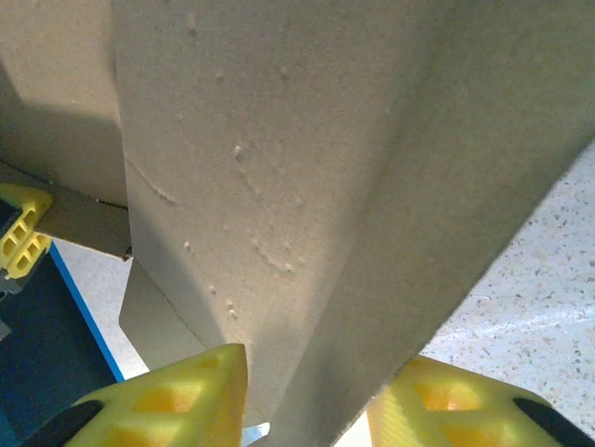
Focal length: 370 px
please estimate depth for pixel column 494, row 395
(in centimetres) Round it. 6 cm.
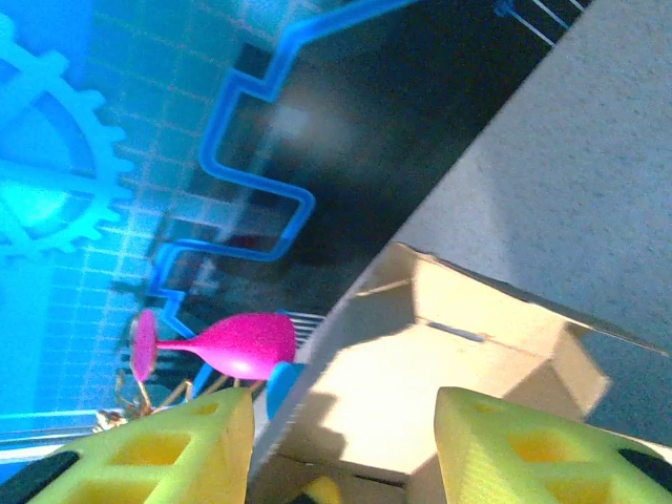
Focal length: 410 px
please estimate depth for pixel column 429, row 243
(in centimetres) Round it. 53 cm.
